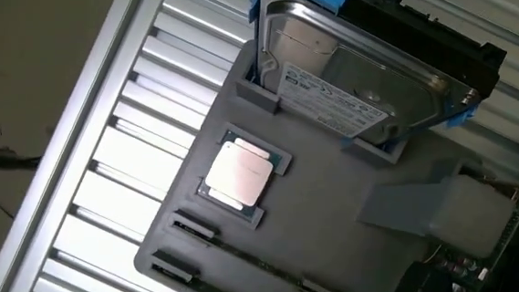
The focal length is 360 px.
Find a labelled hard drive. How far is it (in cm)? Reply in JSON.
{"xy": [375, 70], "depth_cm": 15.3}
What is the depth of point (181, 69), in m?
0.292
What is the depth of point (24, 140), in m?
1.150
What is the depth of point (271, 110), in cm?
27.8
